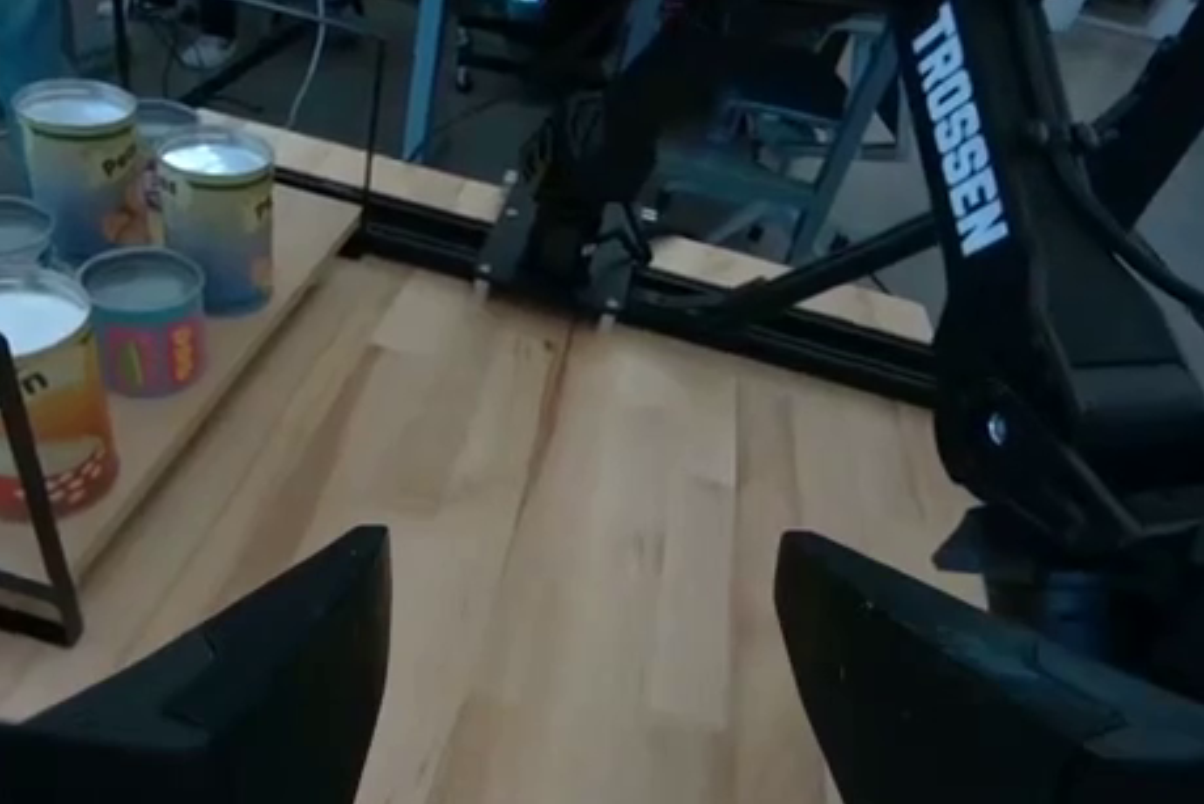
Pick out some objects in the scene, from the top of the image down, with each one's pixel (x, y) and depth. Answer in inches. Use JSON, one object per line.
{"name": "corn can", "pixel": [79, 137], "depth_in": 19.7}
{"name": "corn can", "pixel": [218, 184], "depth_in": 19.0}
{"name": "wooden board", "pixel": [427, 187], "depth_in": 32.4}
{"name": "pink and teal can", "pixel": [147, 315], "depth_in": 17.7}

